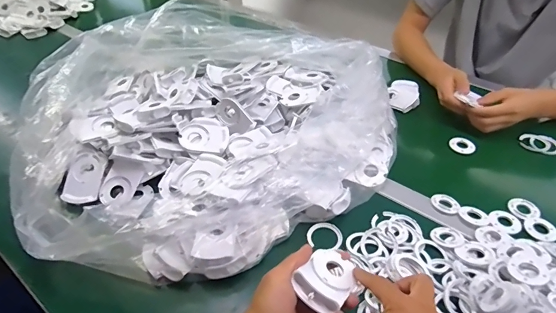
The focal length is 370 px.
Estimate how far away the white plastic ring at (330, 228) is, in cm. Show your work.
Endpoints: (306, 235), (342, 235)
True size ≈ 5.5 cm
Size in the image = 342 - 306 = 36 px
Distance = focal length * true size / size in the image = 370 * 5.5 / 36 = 56.5 cm
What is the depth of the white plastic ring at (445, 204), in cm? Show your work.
Endpoints: (430, 197), (458, 211)
True size ≈ 4.9 cm
Size in the image = sqrt((458 - 430)^2 + (211 - 197)^2) = 31 px
Distance = focal length * true size / size in the image = 370 * 4.9 / 31 = 58.5 cm
